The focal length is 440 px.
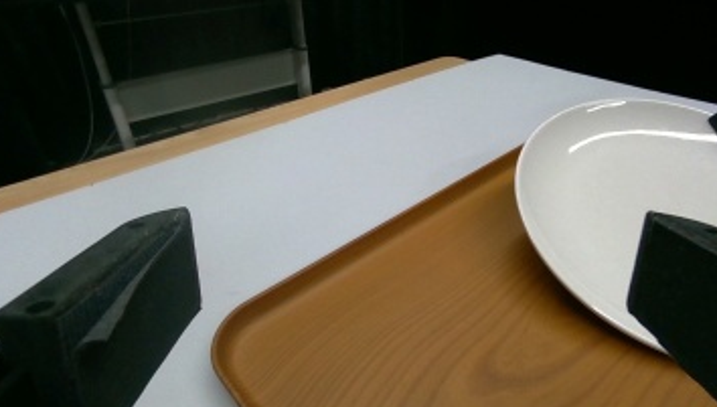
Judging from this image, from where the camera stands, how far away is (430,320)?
0.242m

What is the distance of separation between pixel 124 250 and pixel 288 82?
188.4 cm

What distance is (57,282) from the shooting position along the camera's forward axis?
0.058 meters

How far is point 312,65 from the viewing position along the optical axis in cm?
184.9

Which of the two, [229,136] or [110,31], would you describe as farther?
[110,31]

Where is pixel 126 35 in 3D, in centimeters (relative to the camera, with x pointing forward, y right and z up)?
(146.3, -77.2, 56.1)

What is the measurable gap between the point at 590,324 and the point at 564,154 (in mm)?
132

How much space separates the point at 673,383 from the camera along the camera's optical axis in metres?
0.204

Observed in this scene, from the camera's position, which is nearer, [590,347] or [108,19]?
[590,347]

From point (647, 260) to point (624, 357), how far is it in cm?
16.9

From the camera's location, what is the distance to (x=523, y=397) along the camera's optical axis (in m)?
0.201

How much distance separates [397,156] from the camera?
0.411 m

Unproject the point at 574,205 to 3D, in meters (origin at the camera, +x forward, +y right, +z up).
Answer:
(0.294, 0.147, -0.001)

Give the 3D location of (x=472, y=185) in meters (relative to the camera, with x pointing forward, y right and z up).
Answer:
(0.350, 0.092, 0.015)

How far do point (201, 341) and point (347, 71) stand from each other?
5.549 feet

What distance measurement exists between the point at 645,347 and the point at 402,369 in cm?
12.6

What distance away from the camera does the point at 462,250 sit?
0.956 ft

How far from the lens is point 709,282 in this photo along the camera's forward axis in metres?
0.070

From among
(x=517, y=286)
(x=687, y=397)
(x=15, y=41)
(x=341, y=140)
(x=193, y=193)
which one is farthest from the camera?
(x=15, y=41)

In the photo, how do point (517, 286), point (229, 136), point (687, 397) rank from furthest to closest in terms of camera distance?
point (229, 136) > point (517, 286) > point (687, 397)

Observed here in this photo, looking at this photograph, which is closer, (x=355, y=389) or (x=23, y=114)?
(x=355, y=389)

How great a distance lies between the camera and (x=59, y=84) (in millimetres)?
1432

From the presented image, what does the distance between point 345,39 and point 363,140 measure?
1.421 m
